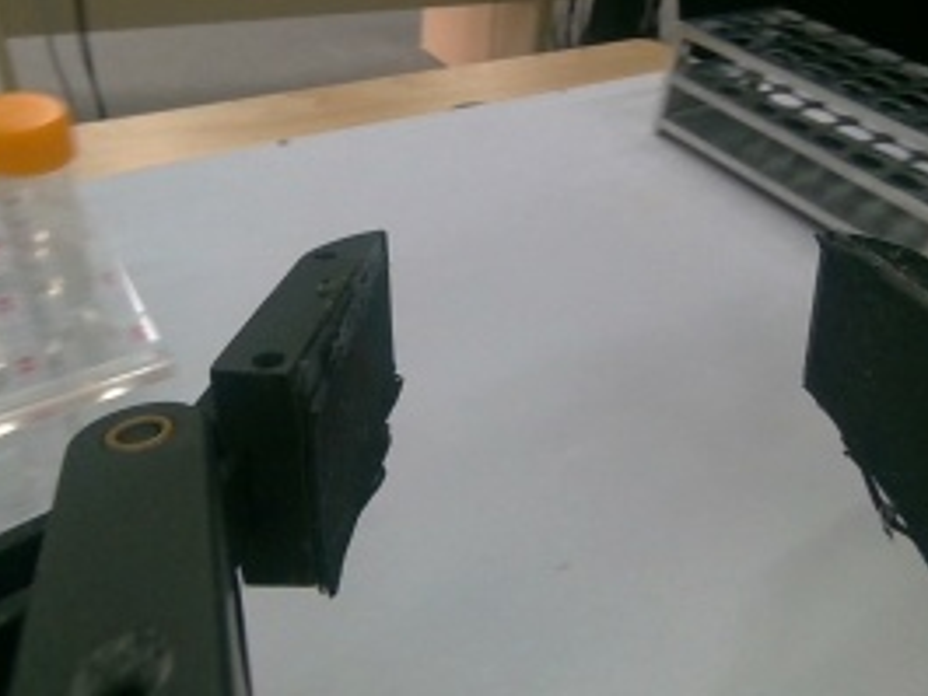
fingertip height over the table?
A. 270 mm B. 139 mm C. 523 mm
B. 139 mm
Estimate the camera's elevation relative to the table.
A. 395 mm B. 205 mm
B. 205 mm
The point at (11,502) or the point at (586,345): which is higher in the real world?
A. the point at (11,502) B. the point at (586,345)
A. the point at (11,502)
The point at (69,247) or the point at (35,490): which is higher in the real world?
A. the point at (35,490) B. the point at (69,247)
B. the point at (69,247)
